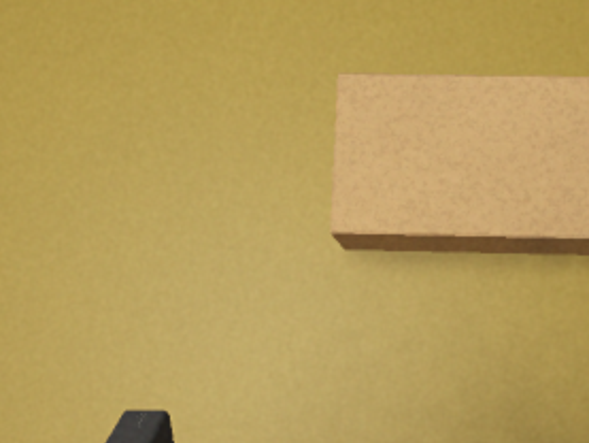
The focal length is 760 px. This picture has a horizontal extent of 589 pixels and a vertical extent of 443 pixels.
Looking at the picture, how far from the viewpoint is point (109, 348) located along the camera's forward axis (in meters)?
0.298

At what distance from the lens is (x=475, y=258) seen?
276 millimetres

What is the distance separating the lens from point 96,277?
0.304 meters

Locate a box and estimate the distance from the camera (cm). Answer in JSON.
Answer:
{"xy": [498, 165], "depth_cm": 24.6}

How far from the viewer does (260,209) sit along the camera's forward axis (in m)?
0.297

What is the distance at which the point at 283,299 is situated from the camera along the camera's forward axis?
0.288 m

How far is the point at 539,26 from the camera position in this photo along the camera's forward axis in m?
0.289

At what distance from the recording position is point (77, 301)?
0.997 feet
